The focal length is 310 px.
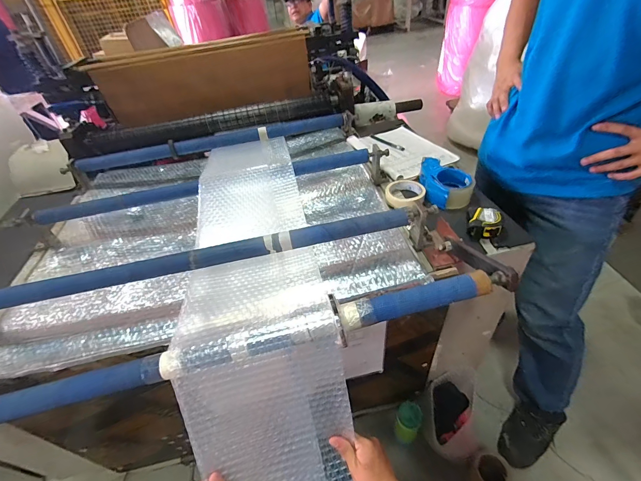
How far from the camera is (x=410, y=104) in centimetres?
115.7

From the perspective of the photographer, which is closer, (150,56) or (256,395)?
(256,395)

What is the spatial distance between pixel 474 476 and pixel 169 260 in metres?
1.12

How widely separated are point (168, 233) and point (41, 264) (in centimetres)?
28.3

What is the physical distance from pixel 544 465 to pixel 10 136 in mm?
2089

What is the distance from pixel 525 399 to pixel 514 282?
0.82 m

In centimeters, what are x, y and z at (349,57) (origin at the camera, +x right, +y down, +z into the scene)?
(10.3, -64.6, 109.7)

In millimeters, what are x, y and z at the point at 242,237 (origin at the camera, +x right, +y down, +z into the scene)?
(-155, -7, 621)

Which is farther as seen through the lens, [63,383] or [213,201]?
[213,201]

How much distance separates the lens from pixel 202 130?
106.0 centimetres

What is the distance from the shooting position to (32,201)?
0.90 metres

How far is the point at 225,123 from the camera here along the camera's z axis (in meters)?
1.05

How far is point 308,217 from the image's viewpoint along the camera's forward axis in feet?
2.49

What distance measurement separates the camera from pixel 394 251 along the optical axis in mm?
633

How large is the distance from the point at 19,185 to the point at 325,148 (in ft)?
3.28

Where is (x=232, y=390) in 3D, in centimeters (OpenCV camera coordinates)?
(-12.1, 20.8, 43.2)

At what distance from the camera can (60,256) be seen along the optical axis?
736 millimetres

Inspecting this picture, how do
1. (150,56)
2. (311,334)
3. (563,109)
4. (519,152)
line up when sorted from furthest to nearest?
(150,56) > (519,152) > (563,109) > (311,334)

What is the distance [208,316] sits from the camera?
472 millimetres

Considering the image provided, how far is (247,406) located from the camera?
0.44 metres

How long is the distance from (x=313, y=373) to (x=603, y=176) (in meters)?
0.70

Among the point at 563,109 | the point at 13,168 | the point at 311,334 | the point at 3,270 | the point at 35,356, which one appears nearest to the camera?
the point at 311,334

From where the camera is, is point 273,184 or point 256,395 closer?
point 256,395
